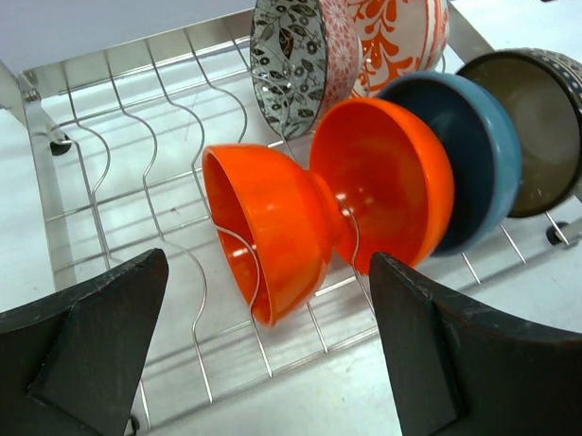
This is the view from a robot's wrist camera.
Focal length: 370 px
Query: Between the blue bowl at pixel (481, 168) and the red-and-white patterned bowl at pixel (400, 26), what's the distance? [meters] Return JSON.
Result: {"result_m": 0.182}
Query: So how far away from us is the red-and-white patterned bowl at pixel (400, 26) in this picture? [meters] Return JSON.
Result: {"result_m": 0.318}
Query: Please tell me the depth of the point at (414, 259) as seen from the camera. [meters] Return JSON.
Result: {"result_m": 0.202}
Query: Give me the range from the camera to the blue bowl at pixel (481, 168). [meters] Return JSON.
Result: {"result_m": 0.199}
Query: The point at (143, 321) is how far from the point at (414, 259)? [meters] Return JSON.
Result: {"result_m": 0.141}
